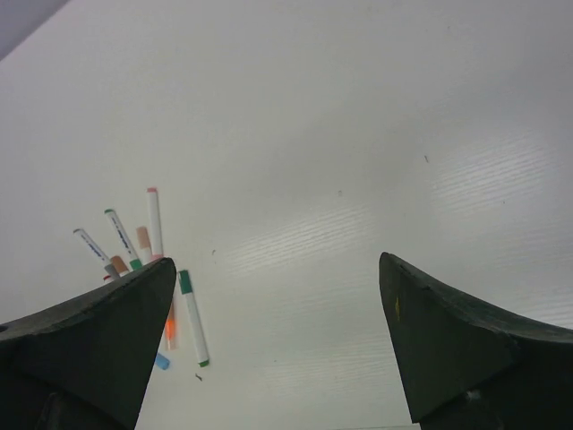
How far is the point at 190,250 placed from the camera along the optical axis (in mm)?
457

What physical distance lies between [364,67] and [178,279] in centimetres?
34.0

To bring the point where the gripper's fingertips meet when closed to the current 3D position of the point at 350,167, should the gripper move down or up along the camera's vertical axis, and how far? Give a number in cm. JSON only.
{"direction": "up", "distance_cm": 7.2}

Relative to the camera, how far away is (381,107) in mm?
361

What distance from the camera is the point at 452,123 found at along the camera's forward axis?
332 millimetres

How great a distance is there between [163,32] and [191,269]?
0.334 metres

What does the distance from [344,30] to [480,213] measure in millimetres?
237

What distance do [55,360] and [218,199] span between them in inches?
14.73

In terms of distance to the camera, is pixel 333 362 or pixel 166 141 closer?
pixel 333 362

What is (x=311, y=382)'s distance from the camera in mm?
381

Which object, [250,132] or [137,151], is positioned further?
[137,151]

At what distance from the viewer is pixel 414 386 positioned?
10.8 centimetres

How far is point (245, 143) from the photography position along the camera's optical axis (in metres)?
0.428

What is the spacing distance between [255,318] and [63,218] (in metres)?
0.381

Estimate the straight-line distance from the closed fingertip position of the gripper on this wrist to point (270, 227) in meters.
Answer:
0.261

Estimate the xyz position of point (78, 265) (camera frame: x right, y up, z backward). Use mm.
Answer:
(-328, -75, -548)

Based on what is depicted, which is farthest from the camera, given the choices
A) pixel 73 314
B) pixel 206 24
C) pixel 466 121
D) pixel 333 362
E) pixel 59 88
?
pixel 59 88

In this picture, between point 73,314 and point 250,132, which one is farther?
point 250,132

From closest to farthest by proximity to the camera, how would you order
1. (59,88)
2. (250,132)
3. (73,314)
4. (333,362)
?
(73,314) → (333,362) → (250,132) → (59,88)

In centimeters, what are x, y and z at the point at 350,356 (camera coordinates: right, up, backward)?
(6.4, -14.3, -36.4)

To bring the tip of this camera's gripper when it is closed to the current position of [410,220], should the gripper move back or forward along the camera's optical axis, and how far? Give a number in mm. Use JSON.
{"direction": "forward", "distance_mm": 196}

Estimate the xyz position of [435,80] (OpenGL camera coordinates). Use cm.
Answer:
(14.3, 13.3, -34.0)

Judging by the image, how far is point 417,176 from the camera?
0.344 meters

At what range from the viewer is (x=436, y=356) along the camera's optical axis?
3.64 inches

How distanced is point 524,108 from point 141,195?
46.0cm

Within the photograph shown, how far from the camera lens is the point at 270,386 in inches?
15.79

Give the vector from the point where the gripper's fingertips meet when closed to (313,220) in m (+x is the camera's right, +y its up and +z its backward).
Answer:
(0.033, 0.016, -0.238)
